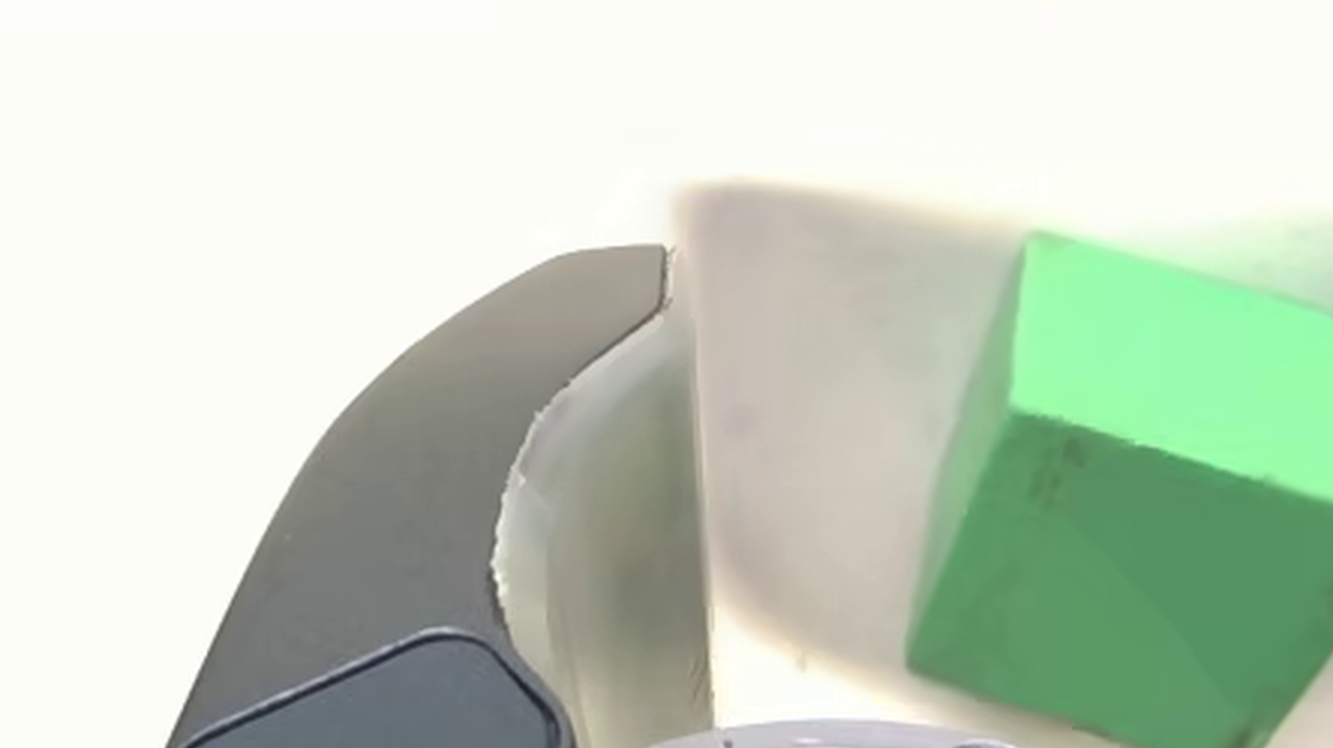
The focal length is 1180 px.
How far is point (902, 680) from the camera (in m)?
0.193
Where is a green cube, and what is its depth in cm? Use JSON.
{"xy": [1178, 503], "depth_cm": 11.6}
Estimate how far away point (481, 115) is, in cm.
16.3
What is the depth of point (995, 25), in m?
0.136
